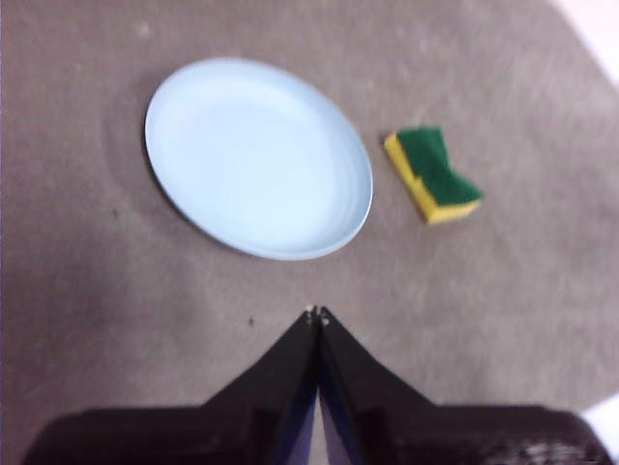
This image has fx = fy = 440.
Q1. Would packing the sponge away shrink the tally of items right of the gripper in the camera's view?
A1. yes

Q2. Suppose someone pokes the sponge so it slides left in the picture; does it go away from the centre or toward the centre of the frame?
A2. toward the centre

